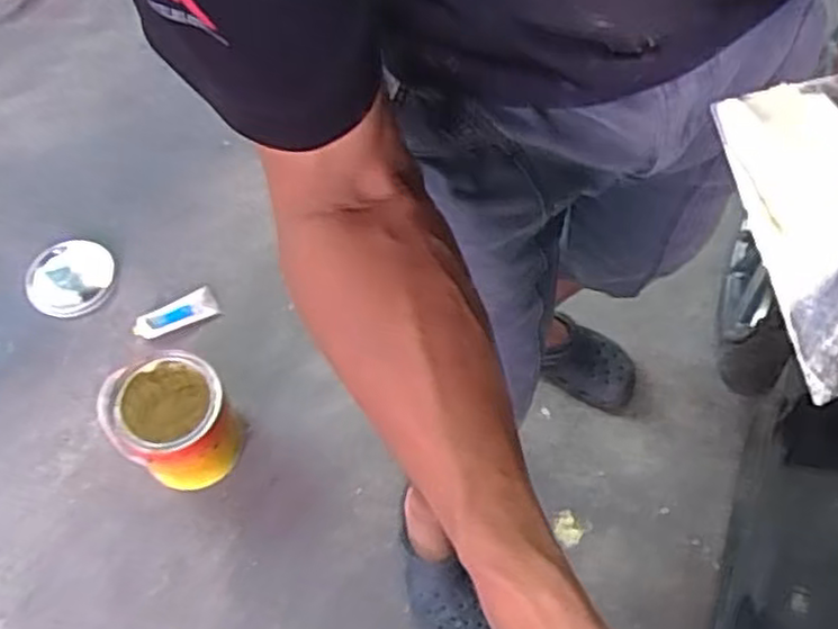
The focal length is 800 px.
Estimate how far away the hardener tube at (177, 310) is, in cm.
135.9
